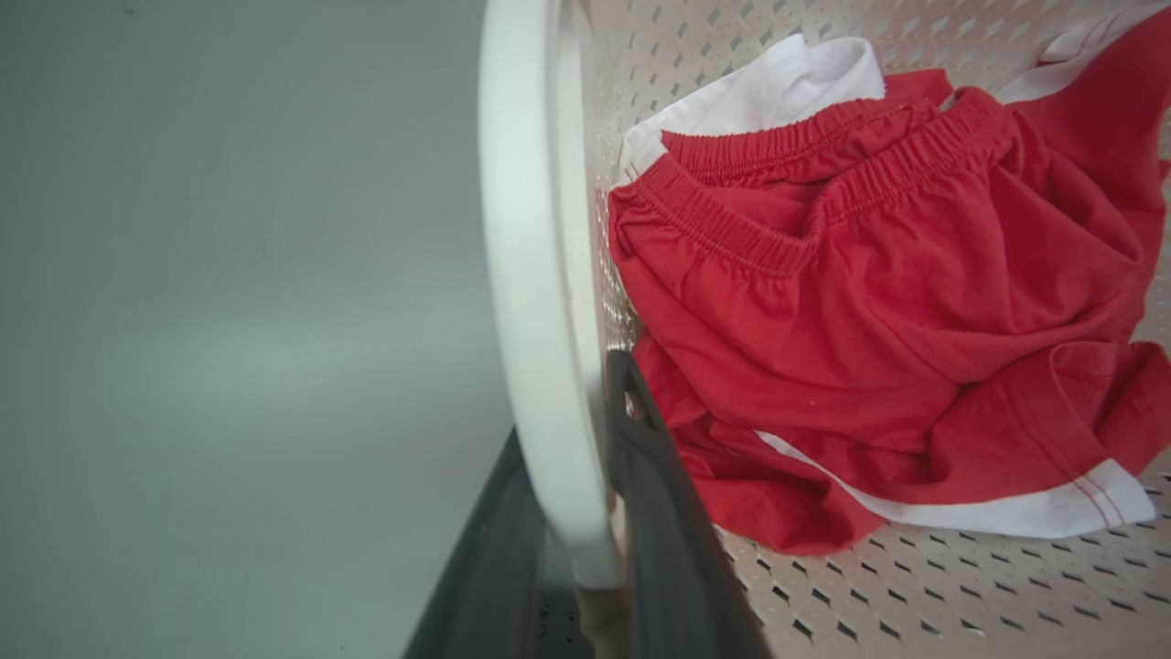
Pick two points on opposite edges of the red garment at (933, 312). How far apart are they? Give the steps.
Actual size ≈ 17.8 cm
Opposite edges: (884, 101), (984, 530)
Apparent size = √((984 - 884)² + (530 - 101)²) = 441 px
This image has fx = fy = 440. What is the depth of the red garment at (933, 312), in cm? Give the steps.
Depth = focal length × actual size / apparent size = 440 × 17.8 / 441 = 17.8 cm
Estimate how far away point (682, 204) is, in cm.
17.2
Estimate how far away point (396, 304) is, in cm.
36.1
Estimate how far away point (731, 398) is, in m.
0.19
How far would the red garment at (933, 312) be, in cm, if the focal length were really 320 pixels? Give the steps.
Depth = focal length × actual size / apparent size = 320 × 17.8 / 441 = 12.9 cm
